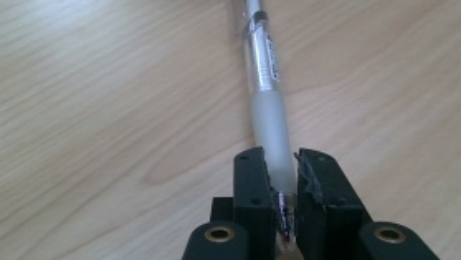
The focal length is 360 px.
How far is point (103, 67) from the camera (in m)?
0.143
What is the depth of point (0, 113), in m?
0.131
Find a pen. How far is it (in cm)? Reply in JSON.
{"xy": [268, 120], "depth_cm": 11.3}
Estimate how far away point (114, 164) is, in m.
0.124
